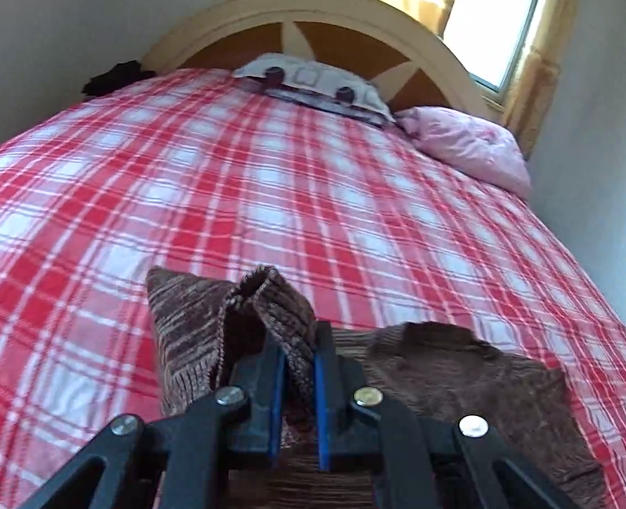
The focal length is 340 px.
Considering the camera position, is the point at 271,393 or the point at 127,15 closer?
the point at 271,393

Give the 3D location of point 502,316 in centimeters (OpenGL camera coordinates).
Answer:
(29.7, -9.8, -46.9)

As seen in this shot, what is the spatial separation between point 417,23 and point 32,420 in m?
1.772

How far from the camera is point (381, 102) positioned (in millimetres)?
1233

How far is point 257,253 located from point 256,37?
4.462 ft

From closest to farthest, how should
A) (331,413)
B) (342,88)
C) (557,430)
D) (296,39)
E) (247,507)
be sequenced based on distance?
(331,413), (247,507), (557,430), (342,88), (296,39)

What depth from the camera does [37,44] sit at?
3.127 ft

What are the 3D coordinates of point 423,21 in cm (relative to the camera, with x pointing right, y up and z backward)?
(55.3, 112.3, -131.8)

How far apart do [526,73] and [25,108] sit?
2.515m

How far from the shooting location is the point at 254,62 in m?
1.115

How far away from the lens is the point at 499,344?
1.343 feet

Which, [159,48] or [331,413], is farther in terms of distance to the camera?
[159,48]

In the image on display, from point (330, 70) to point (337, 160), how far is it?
0.642 meters

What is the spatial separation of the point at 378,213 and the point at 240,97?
70.9 centimetres

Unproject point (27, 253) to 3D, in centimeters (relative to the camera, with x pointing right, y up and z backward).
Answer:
(-31.2, -0.2, -27.8)

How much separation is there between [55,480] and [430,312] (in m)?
0.431

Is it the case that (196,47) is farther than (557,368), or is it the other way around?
(196,47)

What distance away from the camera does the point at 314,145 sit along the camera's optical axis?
82.4cm

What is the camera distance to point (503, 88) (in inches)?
59.95

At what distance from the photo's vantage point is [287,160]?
69.4cm

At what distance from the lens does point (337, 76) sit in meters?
1.195

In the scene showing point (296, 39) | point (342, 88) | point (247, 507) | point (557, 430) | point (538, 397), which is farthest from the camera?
point (296, 39)

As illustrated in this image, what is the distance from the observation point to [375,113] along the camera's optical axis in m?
1.228
